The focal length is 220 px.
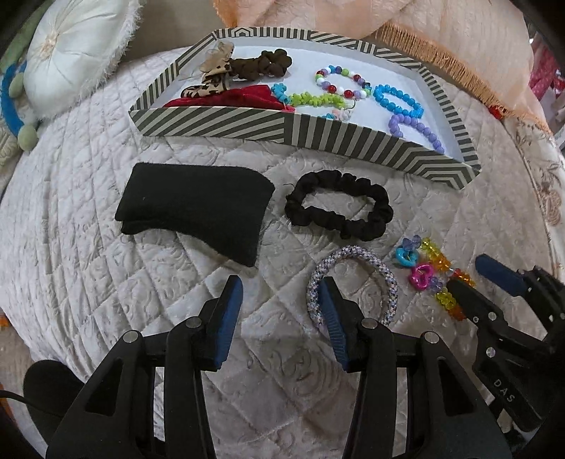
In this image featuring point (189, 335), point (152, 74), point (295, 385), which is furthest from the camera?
point (152, 74)

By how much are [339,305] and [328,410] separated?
7.5 cm

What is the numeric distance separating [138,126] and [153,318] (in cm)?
17.0

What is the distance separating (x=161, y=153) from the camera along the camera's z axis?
0.166 meters

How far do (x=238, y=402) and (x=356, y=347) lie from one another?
8.4 centimetres

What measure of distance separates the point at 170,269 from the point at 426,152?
0.201 meters

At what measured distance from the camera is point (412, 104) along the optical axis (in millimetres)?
199

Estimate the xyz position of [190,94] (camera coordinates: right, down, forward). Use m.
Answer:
(-0.079, -0.122, 0.154)

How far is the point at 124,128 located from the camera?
186mm

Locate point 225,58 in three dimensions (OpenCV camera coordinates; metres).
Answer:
(-0.052, -0.164, 0.153)

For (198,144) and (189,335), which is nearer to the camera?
(189,335)

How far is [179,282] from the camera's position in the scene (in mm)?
124

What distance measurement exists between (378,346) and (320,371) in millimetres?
59

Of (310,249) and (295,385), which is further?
(310,249)

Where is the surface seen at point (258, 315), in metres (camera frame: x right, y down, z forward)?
(-0.012, 0.048, 0.118)

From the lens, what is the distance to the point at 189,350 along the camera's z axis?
6.2 centimetres

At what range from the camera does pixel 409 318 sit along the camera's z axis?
11.6 cm

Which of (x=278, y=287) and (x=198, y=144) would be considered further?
(x=198, y=144)

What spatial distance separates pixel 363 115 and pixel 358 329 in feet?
0.643

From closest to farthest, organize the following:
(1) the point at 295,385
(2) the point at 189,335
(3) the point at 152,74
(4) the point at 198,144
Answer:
(2) the point at 189,335 < (1) the point at 295,385 < (4) the point at 198,144 < (3) the point at 152,74

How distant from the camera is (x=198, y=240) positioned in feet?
0.443

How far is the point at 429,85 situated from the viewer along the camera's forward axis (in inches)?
7.84

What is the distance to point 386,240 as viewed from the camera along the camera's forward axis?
13.8 centimetres
